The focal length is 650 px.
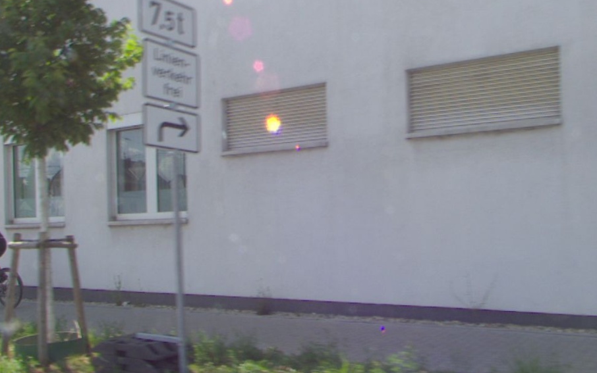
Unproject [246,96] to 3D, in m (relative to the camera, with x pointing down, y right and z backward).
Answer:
(-1.34, -0.80, -10.24)

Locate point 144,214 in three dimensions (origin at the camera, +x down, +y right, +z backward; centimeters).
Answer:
(49, -273, -1170)

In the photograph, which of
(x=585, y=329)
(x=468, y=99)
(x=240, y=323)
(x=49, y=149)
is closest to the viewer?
(x=49, y=149)

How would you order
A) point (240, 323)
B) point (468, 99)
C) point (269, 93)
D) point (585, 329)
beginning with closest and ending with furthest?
point (585, 329)
point (468, 99)
point (240, 323)
point (269, 93)

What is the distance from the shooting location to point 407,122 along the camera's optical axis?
8.61 meters

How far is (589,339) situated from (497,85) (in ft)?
10.4

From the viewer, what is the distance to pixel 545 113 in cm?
770

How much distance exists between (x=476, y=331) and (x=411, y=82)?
326 centimetres

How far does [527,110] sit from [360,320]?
3.42 metres

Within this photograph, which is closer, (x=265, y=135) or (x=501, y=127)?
(x=501, y=127)

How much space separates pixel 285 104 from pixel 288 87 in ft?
0.94

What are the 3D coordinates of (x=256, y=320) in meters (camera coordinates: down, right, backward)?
(1.83, -0.58, -9.07)

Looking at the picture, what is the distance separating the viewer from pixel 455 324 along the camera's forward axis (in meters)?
7.96

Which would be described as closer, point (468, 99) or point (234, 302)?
point (468, 99)

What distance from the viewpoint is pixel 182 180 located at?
11551 mm

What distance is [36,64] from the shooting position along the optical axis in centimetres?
594

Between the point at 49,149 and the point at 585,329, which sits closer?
the point at 49,149

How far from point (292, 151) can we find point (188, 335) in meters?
3.26

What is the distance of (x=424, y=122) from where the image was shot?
861 centimetres

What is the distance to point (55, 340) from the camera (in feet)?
22.4

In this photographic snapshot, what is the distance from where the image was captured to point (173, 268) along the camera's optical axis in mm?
11028

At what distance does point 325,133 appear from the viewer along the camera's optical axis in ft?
31.1

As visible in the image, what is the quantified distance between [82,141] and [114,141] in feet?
17.2
